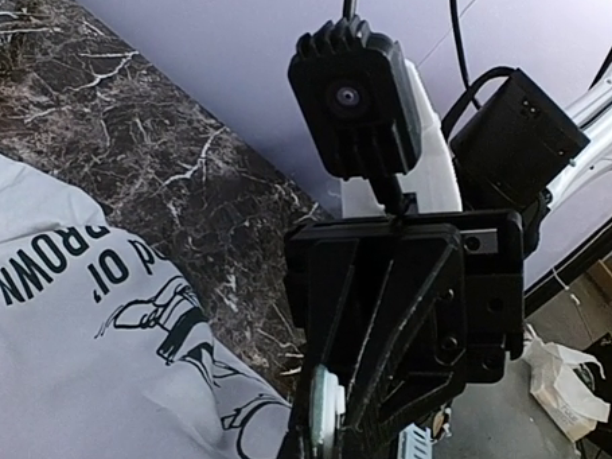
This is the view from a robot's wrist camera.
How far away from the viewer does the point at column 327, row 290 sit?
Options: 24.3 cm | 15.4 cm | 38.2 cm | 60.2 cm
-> 15.4 cm
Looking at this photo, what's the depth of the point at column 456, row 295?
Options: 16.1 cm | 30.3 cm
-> 16.1 cm
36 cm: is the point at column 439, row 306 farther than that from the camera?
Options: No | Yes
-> No
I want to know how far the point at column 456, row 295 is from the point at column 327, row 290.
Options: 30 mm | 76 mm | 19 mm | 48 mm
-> 48 mm
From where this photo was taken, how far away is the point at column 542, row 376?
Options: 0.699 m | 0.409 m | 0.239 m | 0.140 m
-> 0.699 m
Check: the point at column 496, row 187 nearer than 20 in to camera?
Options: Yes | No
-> Yes
